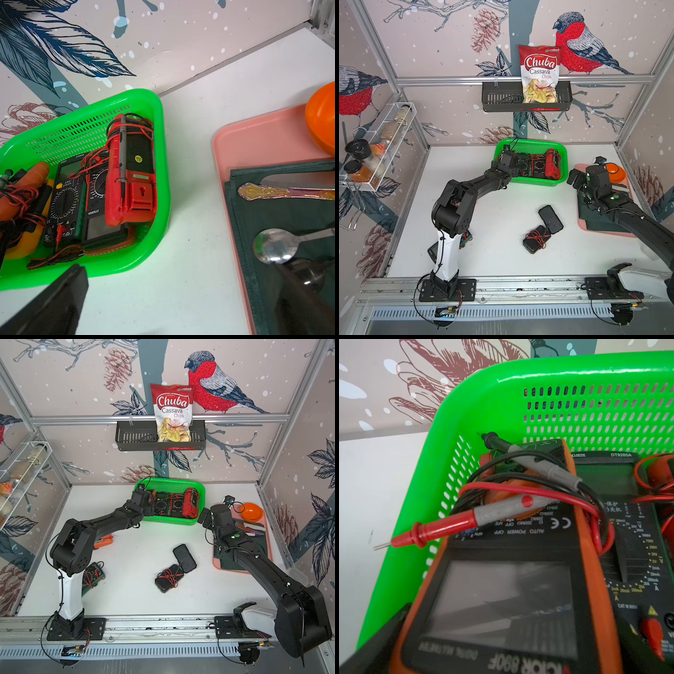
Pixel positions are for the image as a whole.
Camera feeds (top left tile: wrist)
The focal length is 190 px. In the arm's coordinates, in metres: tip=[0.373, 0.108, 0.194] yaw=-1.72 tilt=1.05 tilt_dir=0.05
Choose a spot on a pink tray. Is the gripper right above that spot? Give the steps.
Pink tray: pixel (253, 139)
Where the gripper would land: (219, 283)
Offset right in the picture: about 0.078 m
Offset up in the picture: about 0.198 m
Picture right, in the arm's axes = (cos(yaw), sin(yaw)) = (cos(-1.72), sin(-1.72)) = (-0.149, -0.989)
Picture up, in the arm's axes = (-sin(yaw), cos(yaw)) = (0.989, -0.149)
Move = offset right * picture right + offset up * picture up = 0.078 * (-0.149, -0.989) + 0.198 * (0.989, -0.149) = (0.184, -0.107) m
New position = tip + move = (0.373, 0.108) + (0.184, -0.107) = (0.557, 0.001) m
Distance to move = sqrt(0.184^2 + (-0.107)^2) = 0.213 m
Lined up (within 0.02 m)? 0.213 >= 0.02, so no
